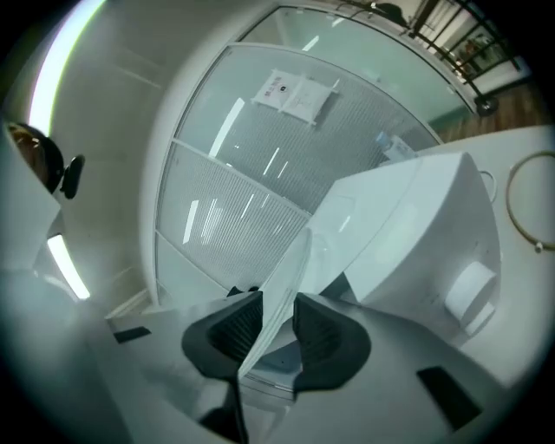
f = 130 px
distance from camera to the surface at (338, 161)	0.708 m
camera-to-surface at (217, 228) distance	1.029 m
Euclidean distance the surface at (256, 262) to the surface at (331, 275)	0.991 m
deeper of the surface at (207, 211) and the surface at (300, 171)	the surface at (207, 211)
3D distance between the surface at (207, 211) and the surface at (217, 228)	0.166 m
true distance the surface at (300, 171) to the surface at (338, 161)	0.244 m
